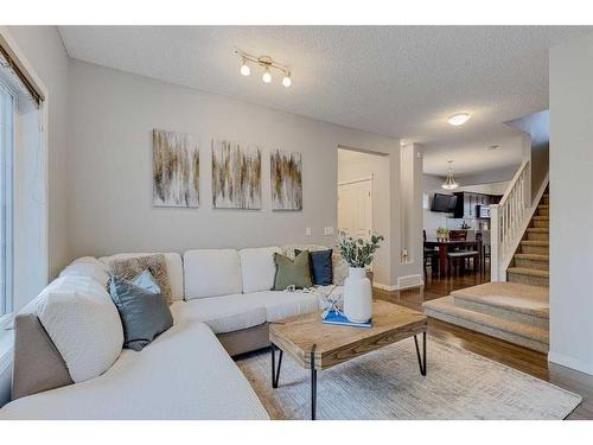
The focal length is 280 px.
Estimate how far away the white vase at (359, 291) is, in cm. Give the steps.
Opposite edges: (357, 267), (357, 323)
Actual size ~ 36.2 cm
Size in pixels = 323 - 267 = 56 px
Depth = focal length * actual size / size in pixels = 280 * 36.2 / 56 = 181.0 cm
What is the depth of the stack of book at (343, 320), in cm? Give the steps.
Opposite edges: (322, 317), (372, 322)
Actual size ~ 33.0 cm
Size in pixels = sqrt((372 - 322)**2 + (322 - 317)**2) = 50 px
Depth = focal length * actual size / size in pixels = 280 * 33.0 / 50 = 184.8 cm
